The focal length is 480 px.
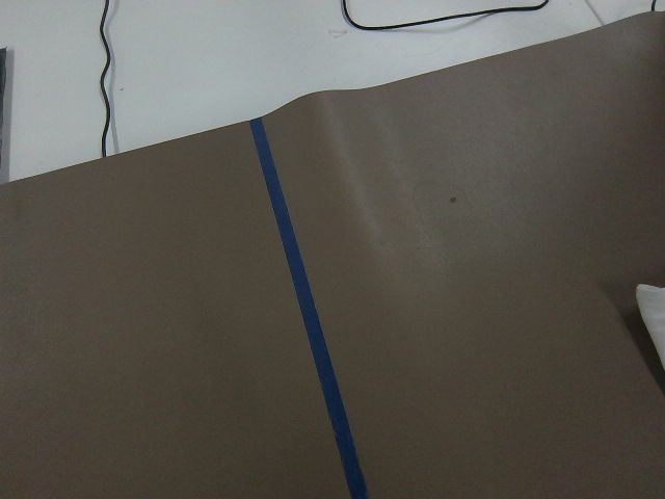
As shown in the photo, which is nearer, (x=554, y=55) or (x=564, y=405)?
(x=564, y=405)

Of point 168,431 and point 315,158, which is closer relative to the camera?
point 168,431

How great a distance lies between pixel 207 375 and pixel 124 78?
39.4cm

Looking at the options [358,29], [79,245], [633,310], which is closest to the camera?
[633,310]

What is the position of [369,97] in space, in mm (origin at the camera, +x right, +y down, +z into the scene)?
(29, -125, 390)

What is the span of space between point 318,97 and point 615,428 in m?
0.309

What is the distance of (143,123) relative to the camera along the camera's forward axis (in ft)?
1.700

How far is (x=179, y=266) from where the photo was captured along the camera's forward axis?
0.342m

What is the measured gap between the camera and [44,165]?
0.503 m

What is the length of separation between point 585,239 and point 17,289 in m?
0.400

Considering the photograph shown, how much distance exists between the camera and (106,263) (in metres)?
0.346

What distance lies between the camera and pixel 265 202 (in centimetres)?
35.9

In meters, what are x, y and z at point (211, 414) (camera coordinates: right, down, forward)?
(-0.076, 0.101, 0.302)

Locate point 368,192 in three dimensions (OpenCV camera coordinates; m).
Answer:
(0.026, -0.044, 0.357)

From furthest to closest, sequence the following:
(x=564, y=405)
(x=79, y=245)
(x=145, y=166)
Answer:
(x=145, y=166)
(x=79, y=245)
(x=564, y=405)

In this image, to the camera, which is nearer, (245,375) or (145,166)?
(245,375)

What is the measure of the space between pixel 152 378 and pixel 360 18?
0.458 metres

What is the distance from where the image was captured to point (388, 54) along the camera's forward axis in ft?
1.762

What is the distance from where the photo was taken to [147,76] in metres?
0.545

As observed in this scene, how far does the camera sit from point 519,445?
11.26 inches

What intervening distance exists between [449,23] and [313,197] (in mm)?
328

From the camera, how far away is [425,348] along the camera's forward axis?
0.311 m

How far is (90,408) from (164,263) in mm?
104
